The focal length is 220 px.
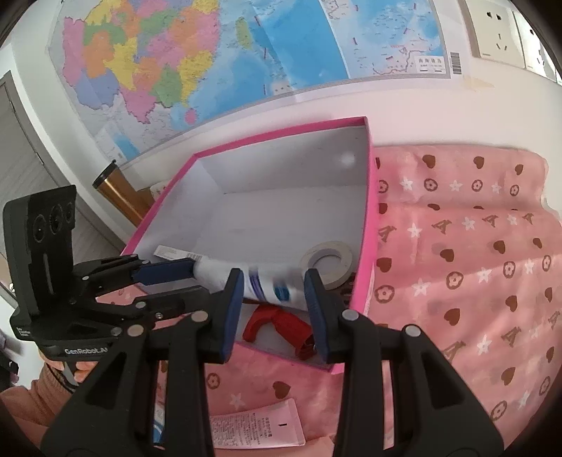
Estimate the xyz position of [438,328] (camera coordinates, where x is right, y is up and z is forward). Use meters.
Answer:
(0.152, -0.099, 0.135)

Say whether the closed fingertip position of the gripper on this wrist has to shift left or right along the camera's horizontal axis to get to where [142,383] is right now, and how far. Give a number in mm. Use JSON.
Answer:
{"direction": "left", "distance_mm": 42}

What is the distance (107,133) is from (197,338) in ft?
2.268

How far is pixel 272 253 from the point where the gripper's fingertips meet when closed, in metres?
0.147

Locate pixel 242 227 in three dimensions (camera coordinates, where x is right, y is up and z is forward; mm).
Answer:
(-47, -11, 335)

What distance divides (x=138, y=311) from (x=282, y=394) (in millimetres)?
154

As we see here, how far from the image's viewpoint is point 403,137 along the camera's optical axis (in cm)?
23.5

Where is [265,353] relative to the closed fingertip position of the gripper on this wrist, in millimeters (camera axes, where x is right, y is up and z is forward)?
(-8, -98, 62)

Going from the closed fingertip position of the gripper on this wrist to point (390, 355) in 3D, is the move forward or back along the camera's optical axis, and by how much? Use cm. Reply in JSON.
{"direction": "back", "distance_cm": 6.9}

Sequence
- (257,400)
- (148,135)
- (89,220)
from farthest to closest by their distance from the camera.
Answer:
(89,220) → (148,135) → (257,400)

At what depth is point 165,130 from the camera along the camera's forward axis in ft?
1.266

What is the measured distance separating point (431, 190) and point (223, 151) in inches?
12.38

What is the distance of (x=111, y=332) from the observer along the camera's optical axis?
0.264ft

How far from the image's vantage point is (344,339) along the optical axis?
6.8 cm

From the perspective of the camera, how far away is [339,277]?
0.198 m

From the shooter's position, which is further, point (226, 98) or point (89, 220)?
point (89, 220)

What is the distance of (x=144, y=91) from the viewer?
0.316 metres

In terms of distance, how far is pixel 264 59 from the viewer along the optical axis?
0.222 metres

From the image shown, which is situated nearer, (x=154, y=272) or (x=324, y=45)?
(x=154, y=272)

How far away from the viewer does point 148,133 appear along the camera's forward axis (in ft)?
1.346

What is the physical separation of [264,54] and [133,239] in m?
0.307

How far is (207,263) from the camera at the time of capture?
0.167m

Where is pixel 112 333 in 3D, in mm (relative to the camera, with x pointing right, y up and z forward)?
(-86, -61, 80)

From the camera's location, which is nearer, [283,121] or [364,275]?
[364,275]

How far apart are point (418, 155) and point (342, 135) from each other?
0.104 metres

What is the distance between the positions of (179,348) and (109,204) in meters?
1.408

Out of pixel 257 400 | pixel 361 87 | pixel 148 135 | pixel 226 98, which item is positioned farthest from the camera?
pixel 148 135
